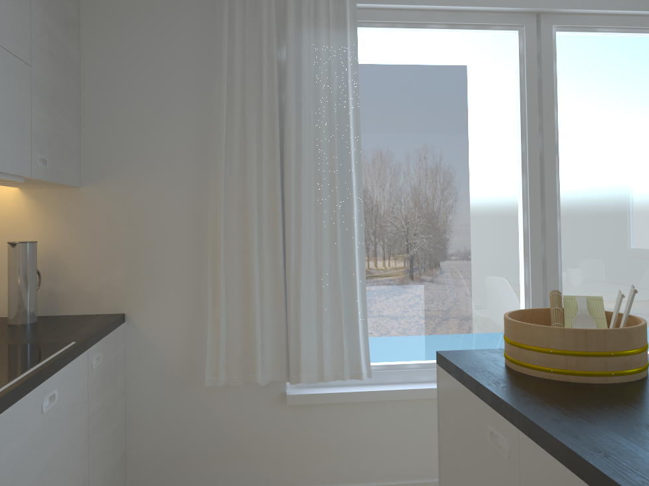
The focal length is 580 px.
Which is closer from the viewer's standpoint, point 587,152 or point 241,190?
point 241,190

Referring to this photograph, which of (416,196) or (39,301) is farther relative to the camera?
(416,196)

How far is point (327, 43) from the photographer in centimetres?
278

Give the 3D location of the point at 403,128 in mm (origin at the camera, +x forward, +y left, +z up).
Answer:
(3006, -412, 597)

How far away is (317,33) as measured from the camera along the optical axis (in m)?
2.77

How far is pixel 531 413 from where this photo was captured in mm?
1287

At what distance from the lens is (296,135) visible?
9.11 feet

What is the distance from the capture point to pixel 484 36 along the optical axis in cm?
304

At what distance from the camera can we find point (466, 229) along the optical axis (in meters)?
3.06

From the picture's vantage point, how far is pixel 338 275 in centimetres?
279

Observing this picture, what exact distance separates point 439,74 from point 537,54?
1.75ft

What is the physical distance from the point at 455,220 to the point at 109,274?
1.75 m

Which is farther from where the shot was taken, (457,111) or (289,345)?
(457,111)

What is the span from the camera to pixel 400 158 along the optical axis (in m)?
3.01

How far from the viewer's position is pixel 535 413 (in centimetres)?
129

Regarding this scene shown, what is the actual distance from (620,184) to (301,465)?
7.30 ft

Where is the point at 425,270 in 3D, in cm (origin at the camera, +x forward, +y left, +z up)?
(304, -52, -14)

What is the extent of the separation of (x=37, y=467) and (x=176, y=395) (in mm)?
1128

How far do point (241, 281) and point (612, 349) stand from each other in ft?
5.59

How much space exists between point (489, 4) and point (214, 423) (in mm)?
2508

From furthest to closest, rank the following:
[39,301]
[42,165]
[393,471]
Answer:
1. [393,471]
2. [39,301]
3. [42,165]

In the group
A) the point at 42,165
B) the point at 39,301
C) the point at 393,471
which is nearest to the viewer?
the point at 42,165

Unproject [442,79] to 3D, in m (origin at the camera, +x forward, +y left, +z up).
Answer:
(3.02, -0.62, 0.86)
